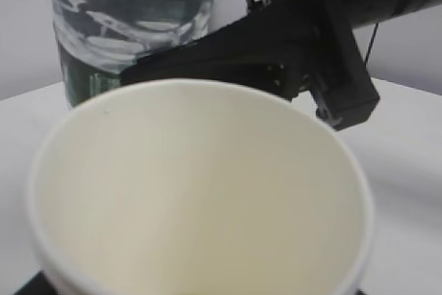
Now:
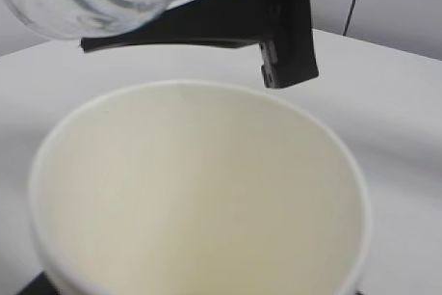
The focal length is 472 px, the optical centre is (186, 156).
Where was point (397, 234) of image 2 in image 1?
[419, 275]
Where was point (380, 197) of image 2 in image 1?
[402, 237]
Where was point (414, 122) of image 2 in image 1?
[433, 163]
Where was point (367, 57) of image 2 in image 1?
[384, 96]
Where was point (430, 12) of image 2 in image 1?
out of view
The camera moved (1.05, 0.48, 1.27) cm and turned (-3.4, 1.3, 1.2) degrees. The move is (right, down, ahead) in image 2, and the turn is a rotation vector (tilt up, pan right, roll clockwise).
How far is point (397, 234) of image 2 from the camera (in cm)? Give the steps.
In image 1: (419, 275)
Lens distortion: small
With the camera's turn undone = (419, 275) rotated by (3.4, -1.3, -1.2) degrees = (405, 240)
Disparity in x = 405 - 397 = 8 px, too small to triangulate
Estimated depth ≈ 27.5 cm
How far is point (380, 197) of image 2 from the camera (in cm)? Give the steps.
In image 1: (402, 237)
Lens distortion: small
With the camera's turn undone = (402, 237) rotated by (3.4, -1.3, -1.2) degrees = (389, 203)
Disparity in x = 389 - 380 = 9 px, too small to triangulate
Estimated depth ≈ 30.7 cm
